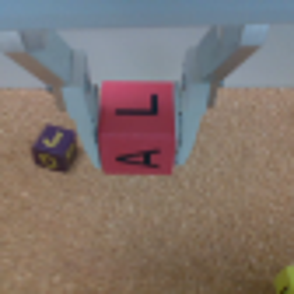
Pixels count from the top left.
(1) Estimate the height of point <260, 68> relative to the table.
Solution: Approx. 1.7 cm.
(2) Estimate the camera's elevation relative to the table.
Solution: Approx. 34.3 cm.
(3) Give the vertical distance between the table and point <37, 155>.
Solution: Approx. 2.3 cm.
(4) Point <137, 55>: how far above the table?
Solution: Approx. 1.5 cm.
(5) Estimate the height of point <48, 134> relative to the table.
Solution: Approx. 3.5 cm.
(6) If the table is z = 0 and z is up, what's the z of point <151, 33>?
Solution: Approx. 4.1 cm.
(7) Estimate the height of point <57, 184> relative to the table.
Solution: Approx. 0.0 cm.
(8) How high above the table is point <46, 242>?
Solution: Approx. 0.0 cm.
